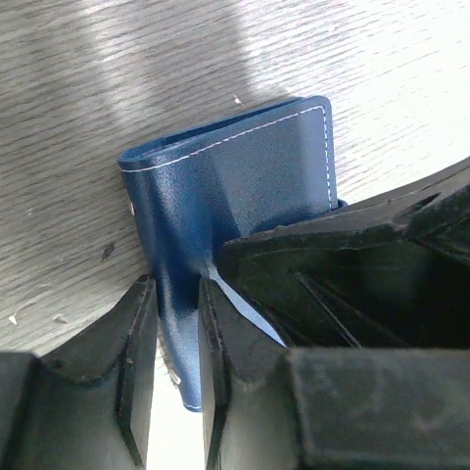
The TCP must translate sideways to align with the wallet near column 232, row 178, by 2 centimetres right.
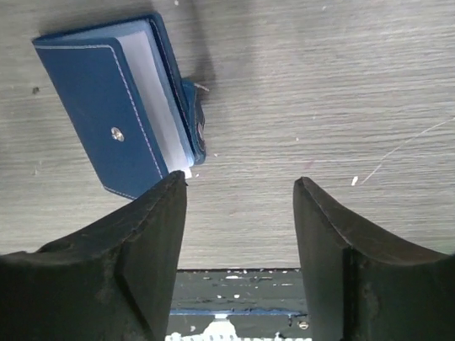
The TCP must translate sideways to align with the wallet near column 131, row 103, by 6 centimetres left.
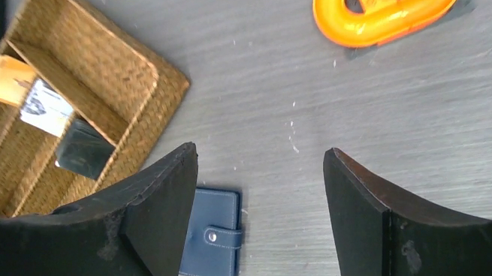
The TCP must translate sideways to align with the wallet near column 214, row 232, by 6 centimetres left.
